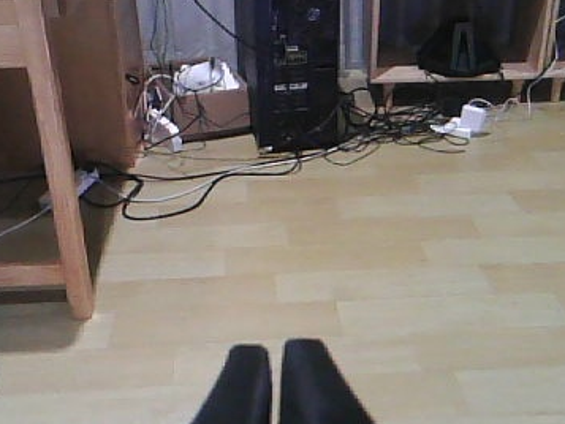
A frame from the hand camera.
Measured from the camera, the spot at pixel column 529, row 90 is 274.2cm away.
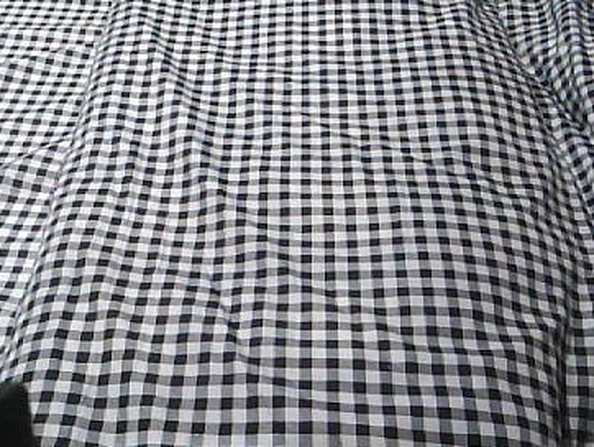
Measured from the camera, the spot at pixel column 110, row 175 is 84.6cm away.
